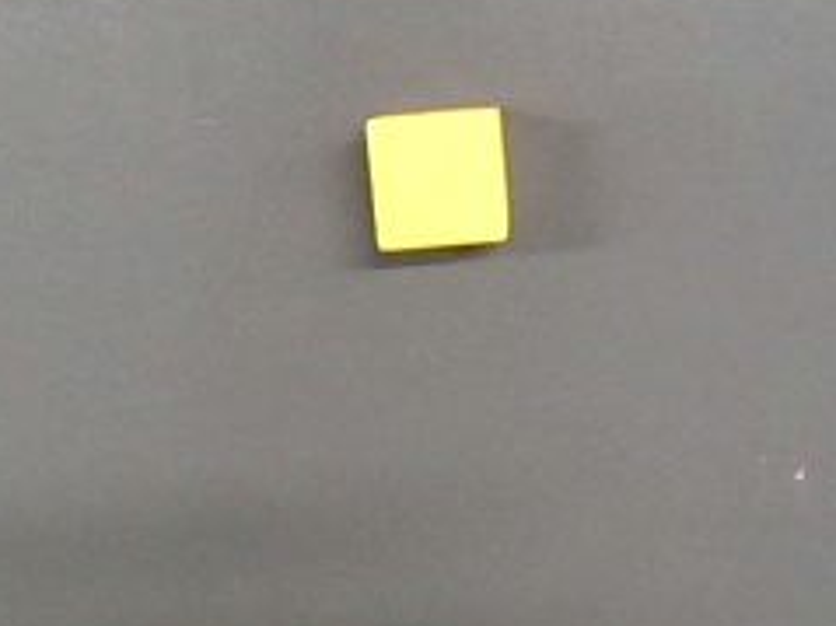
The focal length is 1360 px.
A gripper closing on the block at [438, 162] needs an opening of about 5 centimetres.
